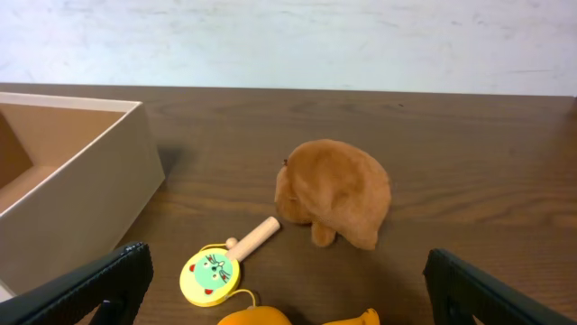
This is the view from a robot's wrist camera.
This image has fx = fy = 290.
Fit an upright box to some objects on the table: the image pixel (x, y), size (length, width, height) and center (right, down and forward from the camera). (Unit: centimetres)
- yellow rattle drum toy: [212, 275]; [9.6, 4.7, 1.5]; [-5.1, 8.3, 26.0] cm
- brown plush toy: [335, 187]; [10.2, 4.7, 8.6]; [3.7, 3.3, 27.0] cm

